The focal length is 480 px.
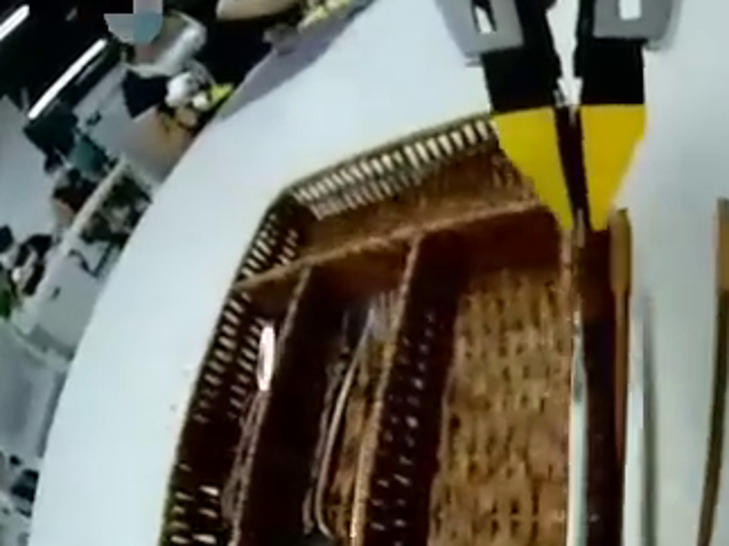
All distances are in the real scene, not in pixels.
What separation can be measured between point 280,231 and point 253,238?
0.03 m

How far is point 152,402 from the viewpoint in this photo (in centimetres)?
45.3

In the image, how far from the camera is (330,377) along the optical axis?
0.28 m

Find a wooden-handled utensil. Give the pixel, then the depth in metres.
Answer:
(721, 382), 0.152 metres

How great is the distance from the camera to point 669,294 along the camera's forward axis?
19.1cm

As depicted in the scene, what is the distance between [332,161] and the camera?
491 millimetres

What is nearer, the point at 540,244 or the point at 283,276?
the point at 540,244

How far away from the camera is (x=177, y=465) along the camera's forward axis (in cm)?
27.5

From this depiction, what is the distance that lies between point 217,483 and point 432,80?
428 millimetres

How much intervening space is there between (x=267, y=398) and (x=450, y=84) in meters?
0.35

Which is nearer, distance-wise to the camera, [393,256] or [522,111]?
[522,111]

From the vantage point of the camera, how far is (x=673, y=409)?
0.16 meters

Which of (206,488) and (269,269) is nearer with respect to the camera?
(206,488)

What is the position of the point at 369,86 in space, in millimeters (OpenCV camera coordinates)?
(-11, -237, 587)

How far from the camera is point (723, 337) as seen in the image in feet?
0.53

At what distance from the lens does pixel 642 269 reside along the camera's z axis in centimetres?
20.9

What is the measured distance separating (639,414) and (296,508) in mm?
185

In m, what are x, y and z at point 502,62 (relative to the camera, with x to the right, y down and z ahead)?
(0.037, -0.068, 0.137)
